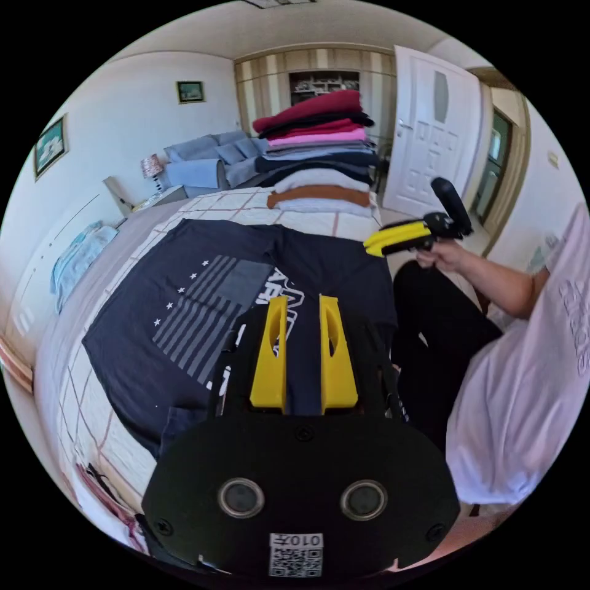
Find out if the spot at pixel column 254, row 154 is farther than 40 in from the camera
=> Yes.
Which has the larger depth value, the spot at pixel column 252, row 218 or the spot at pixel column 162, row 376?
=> The spot at pixel column 252, row 218.
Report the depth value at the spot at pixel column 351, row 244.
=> Approximately 16.0 in.
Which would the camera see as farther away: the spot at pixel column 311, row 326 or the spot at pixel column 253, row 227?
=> The spot at pixel column 253, row 227.
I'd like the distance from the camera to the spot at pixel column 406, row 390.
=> Approximately 11.9 in.
